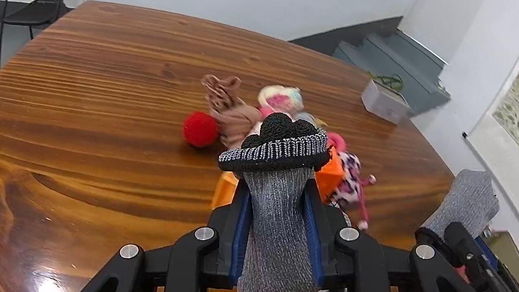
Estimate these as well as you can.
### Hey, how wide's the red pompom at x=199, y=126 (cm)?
4 cm.

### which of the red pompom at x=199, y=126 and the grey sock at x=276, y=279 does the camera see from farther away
The red pompom.

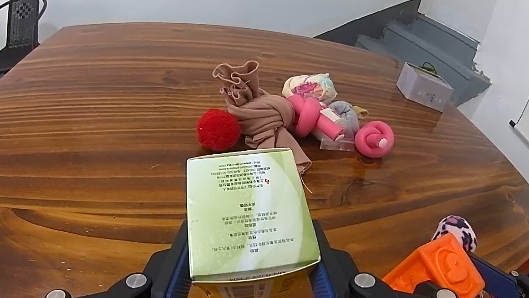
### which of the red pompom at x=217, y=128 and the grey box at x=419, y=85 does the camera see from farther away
The grey box.

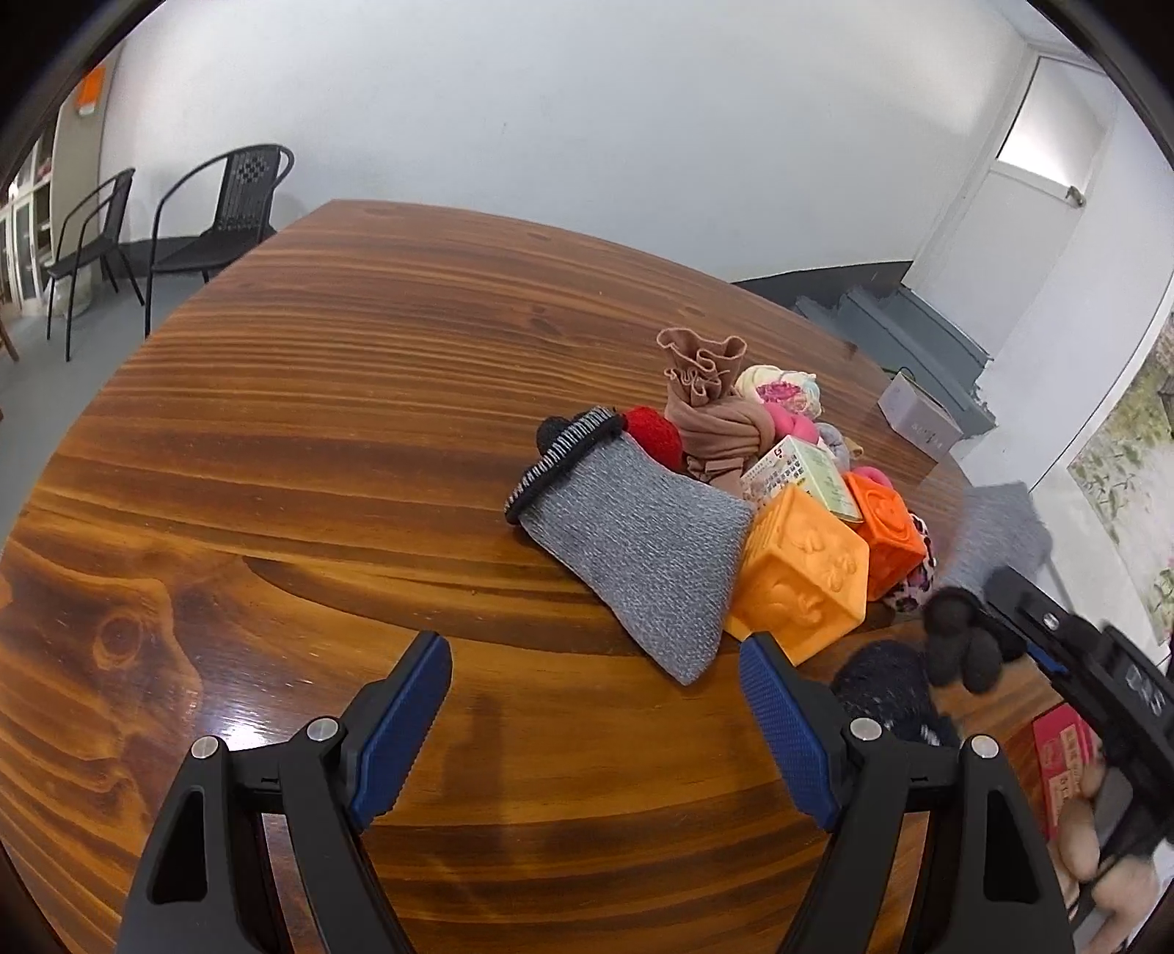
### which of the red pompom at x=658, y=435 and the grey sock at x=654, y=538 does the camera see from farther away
The red pompom.

